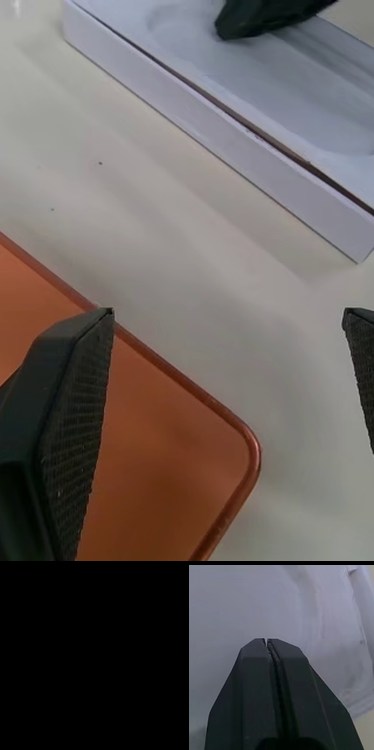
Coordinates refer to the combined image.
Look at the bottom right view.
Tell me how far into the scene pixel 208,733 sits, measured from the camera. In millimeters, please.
About 63 mm.
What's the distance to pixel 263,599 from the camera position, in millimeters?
Roughly 109 mm.
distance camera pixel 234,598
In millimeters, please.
About 103 mm from the camera.
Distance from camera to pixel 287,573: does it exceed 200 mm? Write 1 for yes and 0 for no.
0
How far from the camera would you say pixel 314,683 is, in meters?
About 0.071 m from the camera.
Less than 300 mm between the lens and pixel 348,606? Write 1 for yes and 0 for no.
1
